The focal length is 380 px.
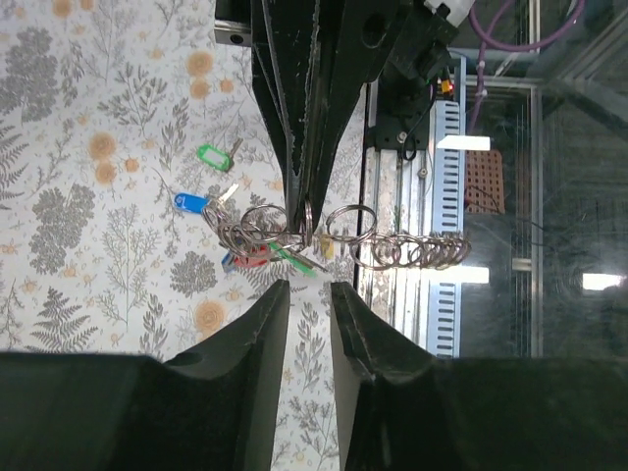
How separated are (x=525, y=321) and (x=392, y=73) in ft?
1.148

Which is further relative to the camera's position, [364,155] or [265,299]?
[364,155]

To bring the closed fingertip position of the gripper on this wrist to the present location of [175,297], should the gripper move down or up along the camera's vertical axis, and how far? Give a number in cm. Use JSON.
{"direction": "down", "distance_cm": 5.6}

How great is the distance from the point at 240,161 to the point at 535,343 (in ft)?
1.447

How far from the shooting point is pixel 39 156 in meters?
0.538

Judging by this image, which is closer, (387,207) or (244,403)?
(244,403)

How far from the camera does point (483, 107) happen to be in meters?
0.514

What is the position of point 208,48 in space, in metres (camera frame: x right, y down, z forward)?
(-0.157, -0.279, 0.550)

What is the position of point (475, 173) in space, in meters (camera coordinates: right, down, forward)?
(0.209, -0.089, 0.500)

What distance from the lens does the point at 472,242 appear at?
0.484 m

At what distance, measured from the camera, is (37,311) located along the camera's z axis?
0.502 metres

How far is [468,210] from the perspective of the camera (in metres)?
0.492

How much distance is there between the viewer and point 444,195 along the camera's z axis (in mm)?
496

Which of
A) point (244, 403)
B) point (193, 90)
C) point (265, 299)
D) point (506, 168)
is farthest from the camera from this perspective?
point (193, 90)

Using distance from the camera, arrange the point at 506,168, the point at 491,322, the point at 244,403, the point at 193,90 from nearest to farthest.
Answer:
the point at 244,403 → the point at 491,322 → the point at 506,168 → the point at 193,90

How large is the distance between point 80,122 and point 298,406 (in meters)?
0.496

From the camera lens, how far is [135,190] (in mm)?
521

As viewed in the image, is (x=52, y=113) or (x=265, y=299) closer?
(x=265, y=299)

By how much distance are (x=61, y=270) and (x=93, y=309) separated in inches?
2.85

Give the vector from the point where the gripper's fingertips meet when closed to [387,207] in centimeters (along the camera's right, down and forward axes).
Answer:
(9.6, -6.2, 34.9)

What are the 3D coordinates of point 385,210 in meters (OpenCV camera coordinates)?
(0.089, -0.039, 0.498)

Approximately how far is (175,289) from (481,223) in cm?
40.5

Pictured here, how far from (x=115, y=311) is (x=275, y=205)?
25.1 cm

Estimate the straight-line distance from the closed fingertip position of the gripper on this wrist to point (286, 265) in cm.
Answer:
34.5

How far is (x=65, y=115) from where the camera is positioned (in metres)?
0.546

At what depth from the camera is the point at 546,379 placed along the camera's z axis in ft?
0.106

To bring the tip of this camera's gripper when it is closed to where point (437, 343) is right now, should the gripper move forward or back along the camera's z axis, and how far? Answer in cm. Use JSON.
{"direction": "forward", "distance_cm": 31.8}
